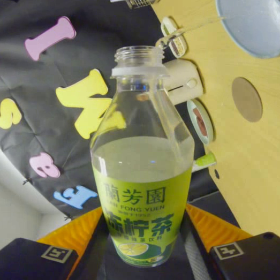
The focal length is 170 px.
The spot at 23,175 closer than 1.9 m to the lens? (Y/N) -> Y
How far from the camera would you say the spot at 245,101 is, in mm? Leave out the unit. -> 318
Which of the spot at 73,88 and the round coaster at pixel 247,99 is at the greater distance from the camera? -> spot at 73,88
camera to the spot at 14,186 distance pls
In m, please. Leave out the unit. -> 1.31
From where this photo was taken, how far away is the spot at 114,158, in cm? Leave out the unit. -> 8
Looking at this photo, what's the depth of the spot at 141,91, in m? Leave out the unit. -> 0.09
